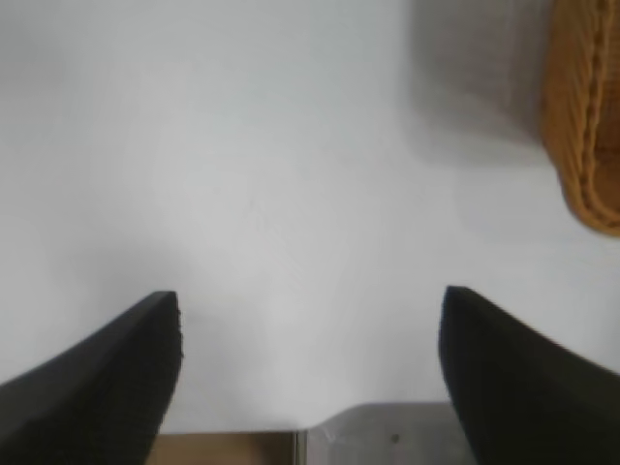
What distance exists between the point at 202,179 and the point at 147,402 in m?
0.231

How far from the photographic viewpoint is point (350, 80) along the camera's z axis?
0.317 metres

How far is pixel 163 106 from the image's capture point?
12.19 inches

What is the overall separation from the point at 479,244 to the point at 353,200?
95 millimetres

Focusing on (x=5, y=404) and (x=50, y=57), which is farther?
(x=50, y=57)

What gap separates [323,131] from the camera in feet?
1.055

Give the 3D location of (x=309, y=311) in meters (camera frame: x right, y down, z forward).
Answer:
(-0.005, 0.064, 0.347)

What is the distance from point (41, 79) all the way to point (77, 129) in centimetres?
3.4

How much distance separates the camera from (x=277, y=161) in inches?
12.71

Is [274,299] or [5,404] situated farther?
[274,299]

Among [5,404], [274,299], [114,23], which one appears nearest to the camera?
[5,404]

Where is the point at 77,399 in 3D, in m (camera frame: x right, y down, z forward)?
(-0.034, 0.026, 0.073)

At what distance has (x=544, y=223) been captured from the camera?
1.148 feet

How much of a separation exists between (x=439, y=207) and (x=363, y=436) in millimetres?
180

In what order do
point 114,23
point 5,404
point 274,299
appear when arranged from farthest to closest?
1. point 274,299
2. point 114,23
3. point 5,404

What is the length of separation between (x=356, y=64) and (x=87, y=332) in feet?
0.821

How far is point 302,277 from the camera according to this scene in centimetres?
34.1

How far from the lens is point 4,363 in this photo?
1.105 ft

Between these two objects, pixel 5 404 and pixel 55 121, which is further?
pixel 55 121

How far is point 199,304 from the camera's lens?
0.338m

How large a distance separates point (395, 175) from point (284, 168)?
7.4 centimetres

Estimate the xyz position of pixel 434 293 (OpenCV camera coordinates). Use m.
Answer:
(0.083, 0.052, 0.353)

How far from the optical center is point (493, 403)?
0.096 metres
